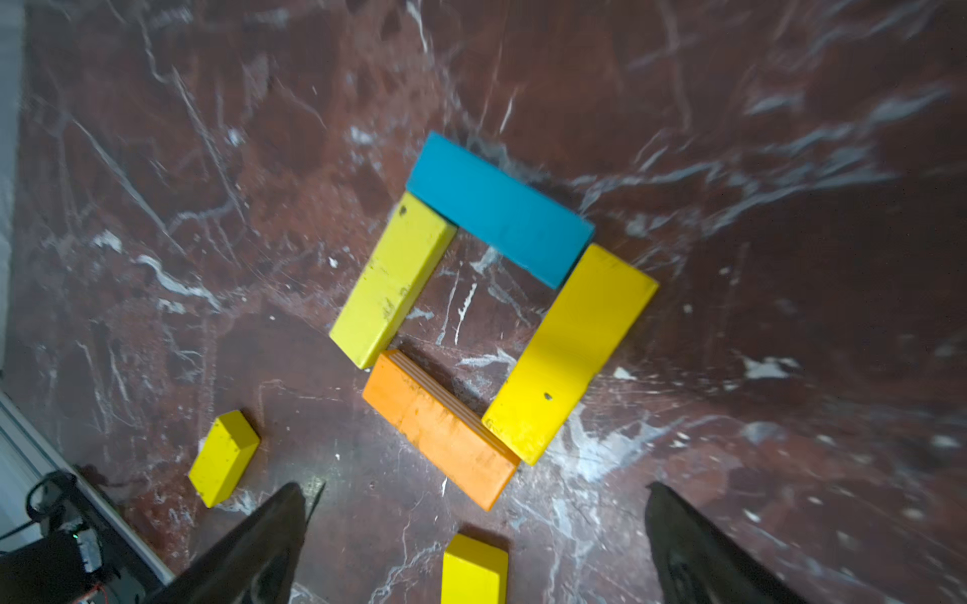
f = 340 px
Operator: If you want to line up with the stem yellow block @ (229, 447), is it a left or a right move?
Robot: left
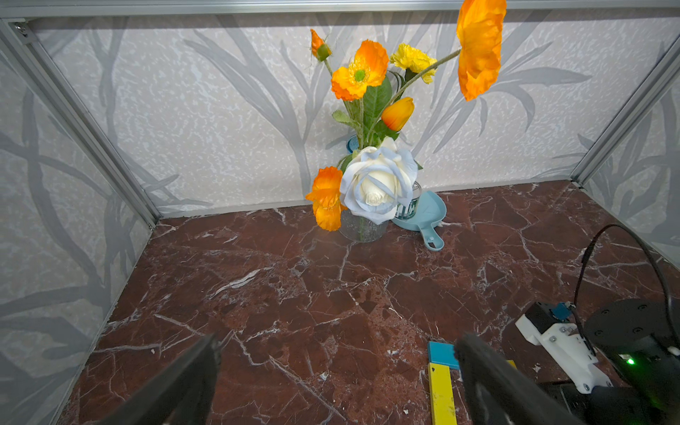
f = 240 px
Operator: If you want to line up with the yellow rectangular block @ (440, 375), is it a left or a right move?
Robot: right
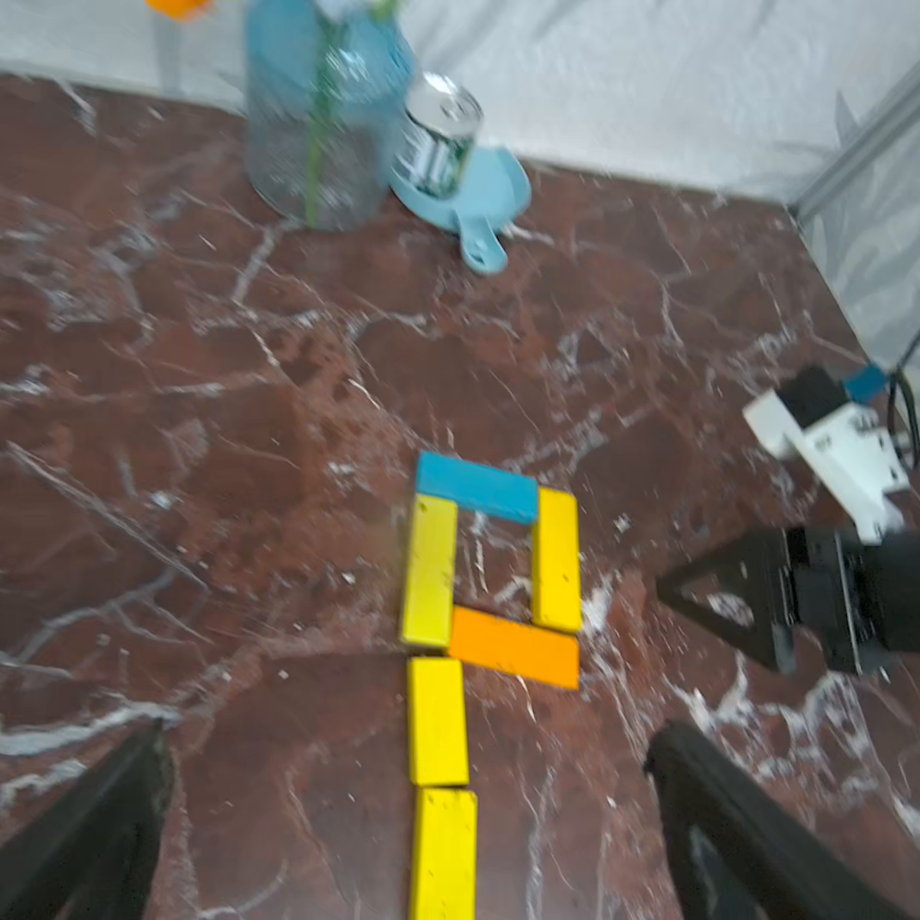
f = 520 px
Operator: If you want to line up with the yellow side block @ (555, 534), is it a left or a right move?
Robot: right
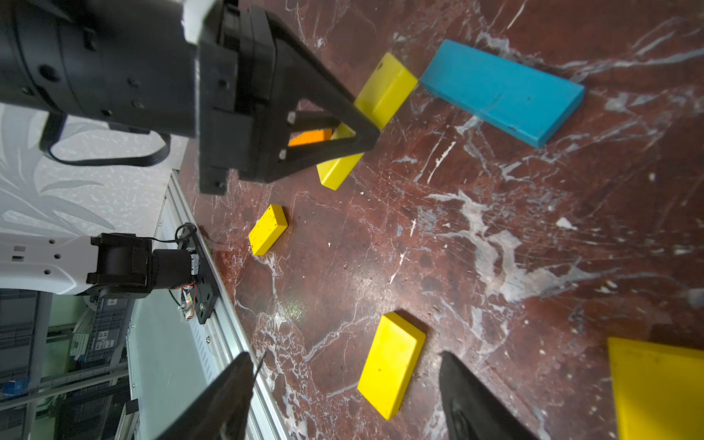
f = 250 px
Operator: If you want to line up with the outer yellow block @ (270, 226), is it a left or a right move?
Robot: left
